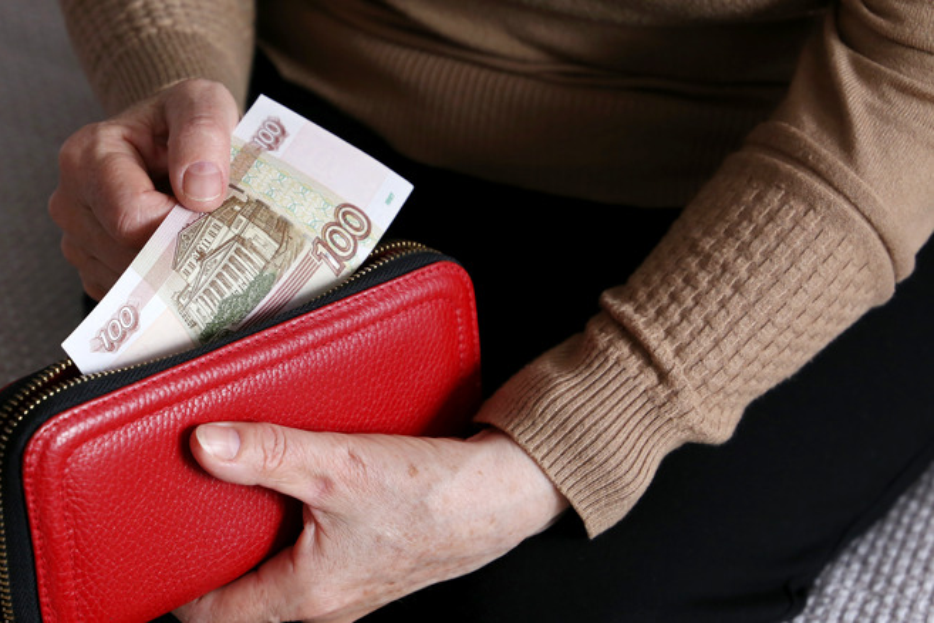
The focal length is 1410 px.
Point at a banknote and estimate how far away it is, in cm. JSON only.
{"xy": [246, 243], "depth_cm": 54.0}
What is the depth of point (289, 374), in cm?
50.8
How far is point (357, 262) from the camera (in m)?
0.549
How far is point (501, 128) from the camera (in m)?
0.649
